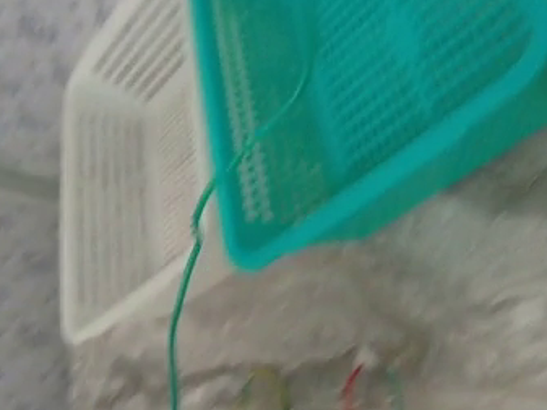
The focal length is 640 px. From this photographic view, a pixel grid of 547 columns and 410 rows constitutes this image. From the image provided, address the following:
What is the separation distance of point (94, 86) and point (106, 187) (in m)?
0.133

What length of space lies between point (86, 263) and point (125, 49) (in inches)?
9.92

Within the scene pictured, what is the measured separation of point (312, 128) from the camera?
54.6 cm

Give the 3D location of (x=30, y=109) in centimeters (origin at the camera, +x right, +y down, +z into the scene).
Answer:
(-32.5, -12.7, 85.7)

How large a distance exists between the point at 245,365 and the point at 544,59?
38.2 centimetres

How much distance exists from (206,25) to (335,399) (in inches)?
12.94

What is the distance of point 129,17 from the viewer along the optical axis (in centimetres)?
70.8

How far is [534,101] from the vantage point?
0.355 meters

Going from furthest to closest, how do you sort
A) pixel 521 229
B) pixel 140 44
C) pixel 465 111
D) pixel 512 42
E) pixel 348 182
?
pixel 140 44 > pixel 348 182 > pixel 512 42 > pixel 521 229 > pixel 465 111

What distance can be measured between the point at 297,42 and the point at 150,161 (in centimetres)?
27.0

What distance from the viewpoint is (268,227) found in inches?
18.32

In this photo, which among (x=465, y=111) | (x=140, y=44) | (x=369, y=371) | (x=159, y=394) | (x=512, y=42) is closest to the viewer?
(x=465, y=111)

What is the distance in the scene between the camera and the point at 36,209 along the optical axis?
1.006 meters

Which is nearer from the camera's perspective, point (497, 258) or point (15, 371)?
point (497, 258)

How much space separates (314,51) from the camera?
58.7 centimetres

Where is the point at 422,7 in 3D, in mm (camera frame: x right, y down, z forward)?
(115, -152, 494)

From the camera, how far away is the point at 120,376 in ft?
2.449

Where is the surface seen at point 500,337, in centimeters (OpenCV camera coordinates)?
(14.1, 8.2, 38.5)

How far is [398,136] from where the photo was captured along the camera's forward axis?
48.3cm

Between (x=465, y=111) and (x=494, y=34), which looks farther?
(x=494, y=34)

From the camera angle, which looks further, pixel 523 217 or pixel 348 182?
pixel 348 182

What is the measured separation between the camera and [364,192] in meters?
0.360

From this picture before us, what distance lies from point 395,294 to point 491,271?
7.8 cm
